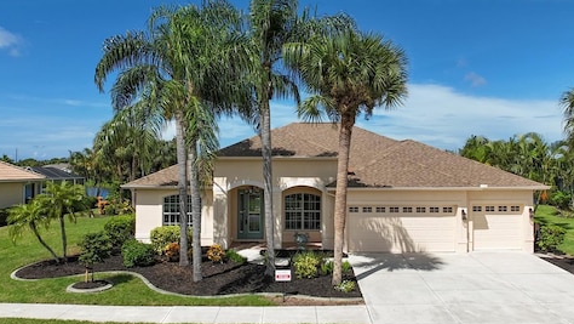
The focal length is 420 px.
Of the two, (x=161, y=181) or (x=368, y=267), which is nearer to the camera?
(x=368, y=267)

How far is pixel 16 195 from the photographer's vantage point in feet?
90.6

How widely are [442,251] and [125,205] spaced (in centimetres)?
2195

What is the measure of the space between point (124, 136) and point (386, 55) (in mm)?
8114

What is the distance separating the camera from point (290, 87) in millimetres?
13132

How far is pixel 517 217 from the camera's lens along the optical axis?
56.5 ft

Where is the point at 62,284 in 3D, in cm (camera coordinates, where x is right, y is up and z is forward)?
(-652, -354, 1217)

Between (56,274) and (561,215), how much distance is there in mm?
33419

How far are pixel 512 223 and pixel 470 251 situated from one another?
2162 mm

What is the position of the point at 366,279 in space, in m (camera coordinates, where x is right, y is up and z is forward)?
(2.43, -3.59, 13.06)

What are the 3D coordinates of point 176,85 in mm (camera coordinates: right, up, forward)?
(-3059, 2110, 11471)

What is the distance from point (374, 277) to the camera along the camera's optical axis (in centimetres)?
1334

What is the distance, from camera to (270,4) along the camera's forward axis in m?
12.1

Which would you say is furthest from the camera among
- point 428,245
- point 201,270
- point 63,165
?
point 63,165

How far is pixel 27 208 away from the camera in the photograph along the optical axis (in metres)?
13.3

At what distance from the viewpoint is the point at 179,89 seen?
11553 mm

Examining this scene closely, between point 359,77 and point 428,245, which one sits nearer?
point 359,77

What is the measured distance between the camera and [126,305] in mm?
10649

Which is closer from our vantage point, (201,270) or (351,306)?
(351,306)

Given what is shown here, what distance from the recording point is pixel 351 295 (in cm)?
1146

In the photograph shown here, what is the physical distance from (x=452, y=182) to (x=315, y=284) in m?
7.69

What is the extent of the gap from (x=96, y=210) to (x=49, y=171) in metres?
11.2

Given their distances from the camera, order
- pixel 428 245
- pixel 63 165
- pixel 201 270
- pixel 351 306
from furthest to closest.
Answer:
pixel 63 165 → pixel 428 245 → pixel 201 270 → pixel 351 306
